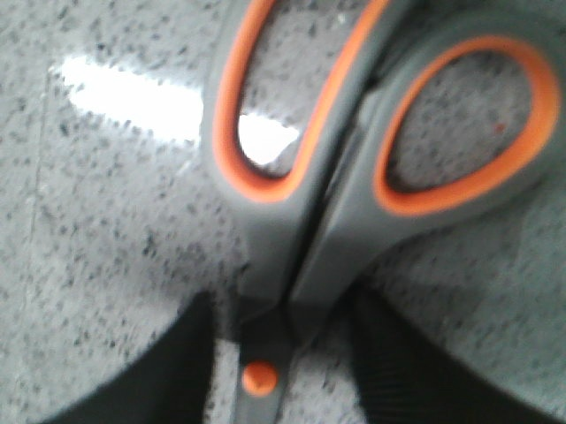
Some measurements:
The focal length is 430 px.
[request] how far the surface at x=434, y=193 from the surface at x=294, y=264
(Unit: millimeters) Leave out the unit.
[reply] 39
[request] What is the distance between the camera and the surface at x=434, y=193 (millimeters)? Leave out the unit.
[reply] 104
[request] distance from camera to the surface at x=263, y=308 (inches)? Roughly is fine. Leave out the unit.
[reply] 5
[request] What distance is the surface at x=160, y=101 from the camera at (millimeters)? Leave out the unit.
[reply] 110
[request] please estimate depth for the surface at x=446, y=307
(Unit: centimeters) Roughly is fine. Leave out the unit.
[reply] 12
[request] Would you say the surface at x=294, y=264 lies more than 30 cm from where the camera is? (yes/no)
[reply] No.
